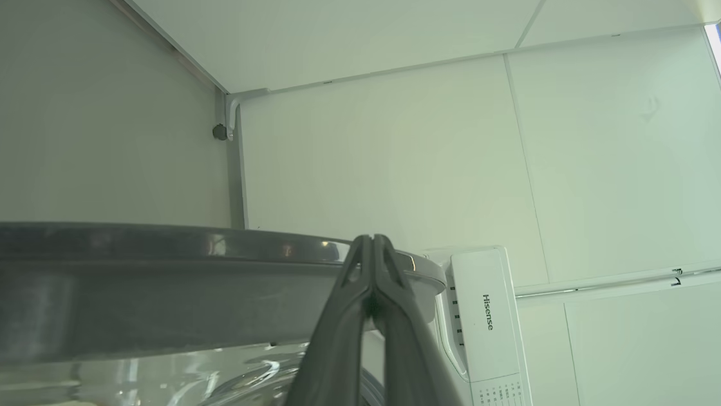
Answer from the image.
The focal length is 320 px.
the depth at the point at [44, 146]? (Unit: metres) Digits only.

0.599

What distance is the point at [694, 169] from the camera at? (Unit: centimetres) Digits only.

95.7

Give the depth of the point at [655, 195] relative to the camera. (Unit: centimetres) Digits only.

96.9

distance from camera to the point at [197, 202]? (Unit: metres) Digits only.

1.066

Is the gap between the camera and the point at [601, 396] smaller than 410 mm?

Nope.

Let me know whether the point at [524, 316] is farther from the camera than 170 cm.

Nope.

